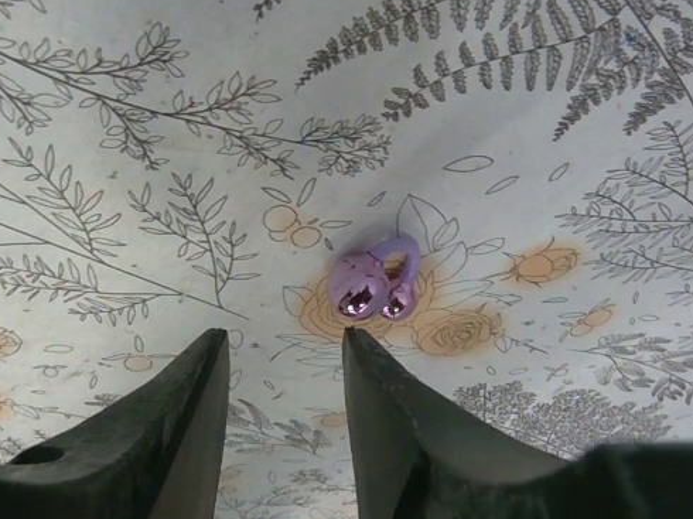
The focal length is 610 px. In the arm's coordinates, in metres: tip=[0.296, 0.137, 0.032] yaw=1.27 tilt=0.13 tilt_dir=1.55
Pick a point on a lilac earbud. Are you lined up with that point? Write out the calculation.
Lilac earbud: at (364, 293)
Spot straight below the gripper: (272, 253)
Error right in the picture ≈ 0.025 m
Error up in the picture ≈ -0.009 m
Picture right, in the arm's axes = (cos(yaw), sin(yaw)) = (cos(1.27), sin(1.27)) = (0.296, 0.955)
Picture up, in the arm's axes = (-sin(yaw), cos(yaw)) = (-0.955, 0.296)
Move = error right × picture right + error up × picture up = 0.025 × (0.296, 0.955) + (-0.009) × (-0.955, 0.296) = (0.016, 0.021) m
Goal = tip + move = (0.296, 0.137) + (0.016, 0.021) = (0.312, 0.158) m
Length of the move = √(0.016² + 0.021²) = 0.026 m
Lined up (within 0.02 m)? 0.026 ≥ 0.02, so no
